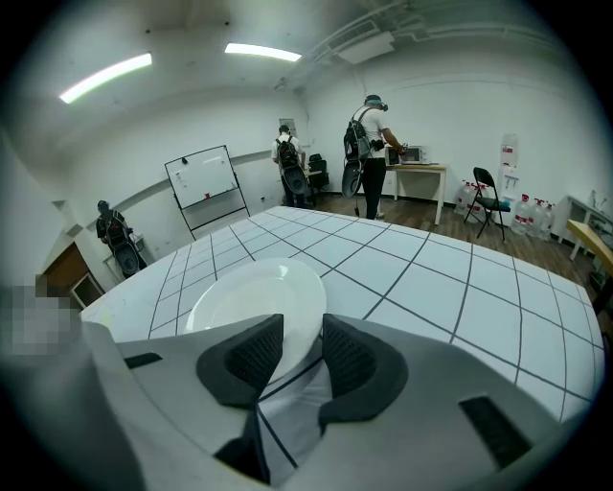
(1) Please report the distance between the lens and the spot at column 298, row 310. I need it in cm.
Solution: I'd say 12.7 centimetres.
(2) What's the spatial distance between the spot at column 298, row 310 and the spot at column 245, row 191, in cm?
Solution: It's about 350.6 centimetres.
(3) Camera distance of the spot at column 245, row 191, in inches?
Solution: Close to 122.5 inches.
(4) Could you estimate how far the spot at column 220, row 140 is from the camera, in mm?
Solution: I'd estimate 2394 millimetres.
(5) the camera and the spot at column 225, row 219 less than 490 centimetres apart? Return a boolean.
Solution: True
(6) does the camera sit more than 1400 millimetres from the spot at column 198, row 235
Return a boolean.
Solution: True
